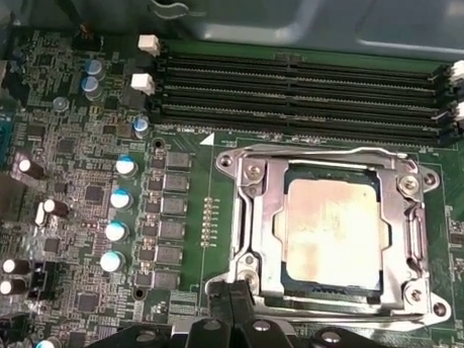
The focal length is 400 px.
How wide is the cpu at pixel 331,228, so I know how far to open the claw?
=> 1.8 inches
Let me check the distance from the metal-framed socket at pixel 249,220 to the cpu at pixel 331,228.
=> 1.4 inches
